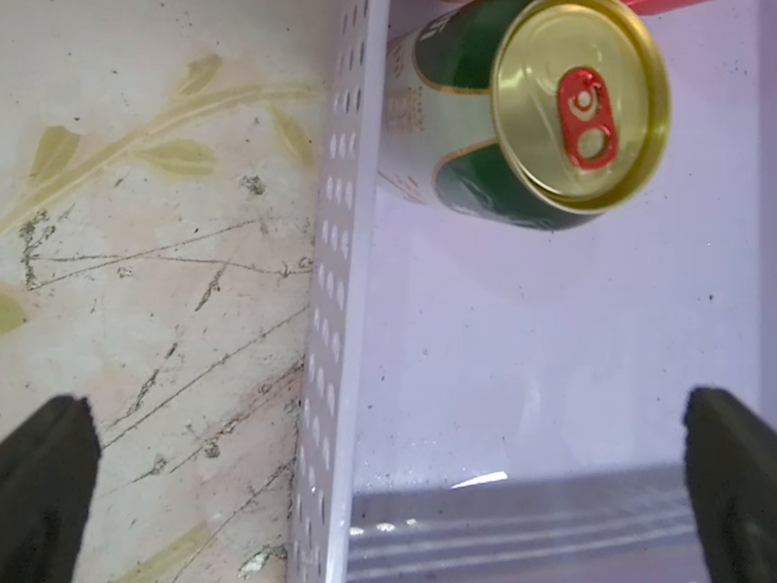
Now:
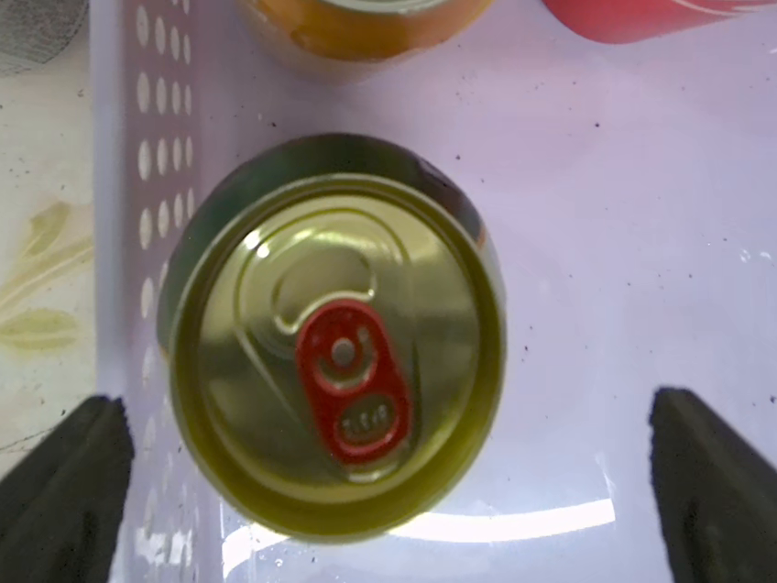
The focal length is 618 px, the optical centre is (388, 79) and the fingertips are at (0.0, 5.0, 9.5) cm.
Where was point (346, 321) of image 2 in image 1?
[587, 79]
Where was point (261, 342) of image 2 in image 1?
[535, 80]
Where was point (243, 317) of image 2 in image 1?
[526, 66]
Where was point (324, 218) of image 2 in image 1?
[576, 18]
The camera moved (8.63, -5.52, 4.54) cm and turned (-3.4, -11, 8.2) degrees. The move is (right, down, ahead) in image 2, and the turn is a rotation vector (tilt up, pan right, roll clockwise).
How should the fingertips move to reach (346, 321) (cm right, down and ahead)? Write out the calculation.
Match in image 1: (587, 79)
Lens distortion: small
Without the rotation = (587, 79) rotated by (3.4, 11, -8.2) degrees = (724, 1)
Disparity in x = 724 − 346 = 378 px
Pixels from centre = 724 − 388 = 336 px
Depth = (focal length × move right − pixels from centre × move ahead) / disparity = (618 × 8.63 − 336 × 4.54) / 378 = (5333.34 − 1525.44) / 378 = 3807.9 / 378 = 10.1 cm
Right of the camera ≈ -0.7 cm
Down from the camera ≈ 3.7 cm
From the fingertips = (right, down, depth) − fingertips = (-0.7, 3.7, 10.1) − (0.0, 5.0, 9.5) = (-0.7, -1.3, 0.6) cm
Between the fingers? maybe
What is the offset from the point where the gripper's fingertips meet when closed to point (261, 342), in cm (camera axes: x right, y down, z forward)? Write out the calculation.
Match in image 1: (535, 80)
Lens distortion: small
Without the rotation = (535, 80) rotated by (3.4, 11, -8.2) degrees = (664, 11)
Disparity in x = 664 − 261 = 403 px
Pixels from centre = 664 − 388 = 276 px
Depth = (focal length × move right − pixels from centre × move ahead) / disparity = (618 × 8.63 − 276 × 4.54) / 403 = (5333.34 − 1253.04) / 403 = 4080.3 / 403 = 10.1 cm
Right of the camera ≈ -2.1 cm
Down from the camera ≈ 4.0 cm
From the fingertips = (right, down, depth) − fingertips = (-2.1, 4.0, 10.1) − (0.0, 5.0, 9.5) = (-2.1, -1.0, 0.6) cm
Between the fingers? maybe
